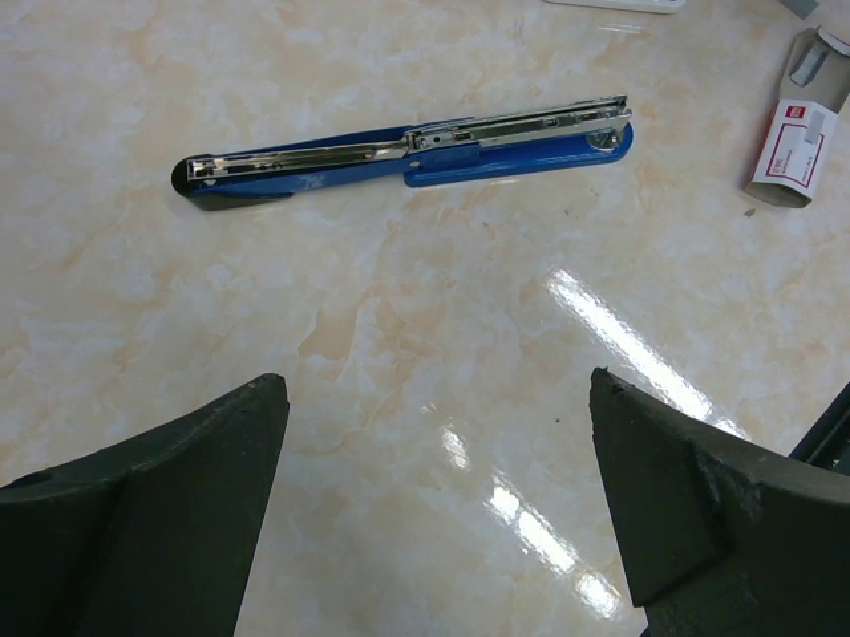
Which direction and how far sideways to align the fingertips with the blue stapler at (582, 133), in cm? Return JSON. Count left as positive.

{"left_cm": -9.2}

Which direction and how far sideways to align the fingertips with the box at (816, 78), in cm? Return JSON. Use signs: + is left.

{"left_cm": -26.4}

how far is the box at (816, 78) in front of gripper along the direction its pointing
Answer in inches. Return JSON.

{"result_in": 11.0}

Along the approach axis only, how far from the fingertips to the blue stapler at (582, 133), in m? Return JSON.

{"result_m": 0.220}

